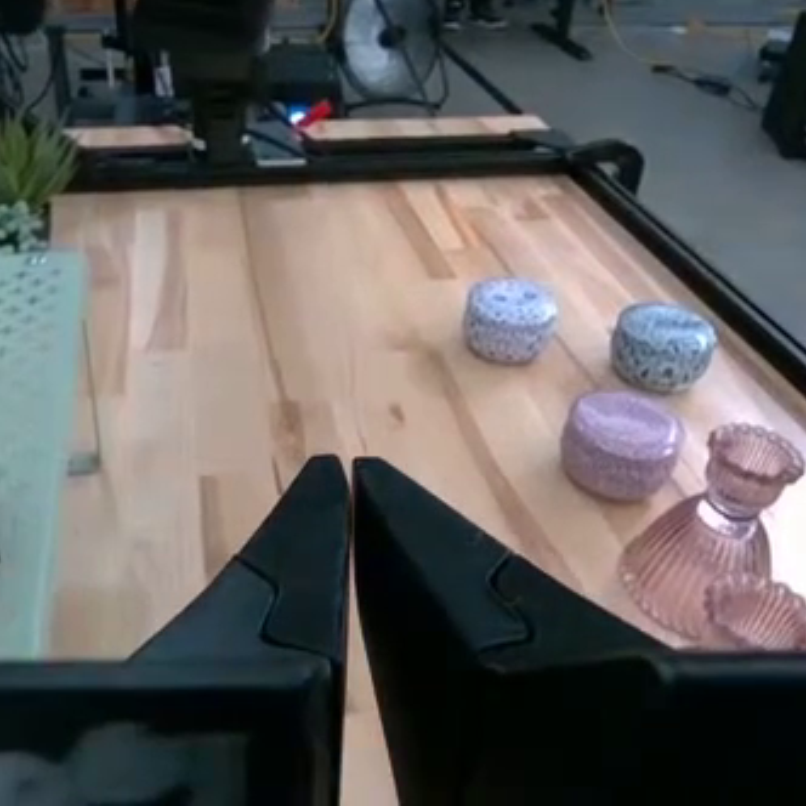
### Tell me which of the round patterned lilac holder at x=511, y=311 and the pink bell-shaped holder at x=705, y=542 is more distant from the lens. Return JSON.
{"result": "round patterned lilac holder"}

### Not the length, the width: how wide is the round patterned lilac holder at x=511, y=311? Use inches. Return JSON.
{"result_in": 2.3}

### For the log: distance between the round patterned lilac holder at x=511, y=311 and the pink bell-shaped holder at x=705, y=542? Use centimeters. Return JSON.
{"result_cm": 21.0}

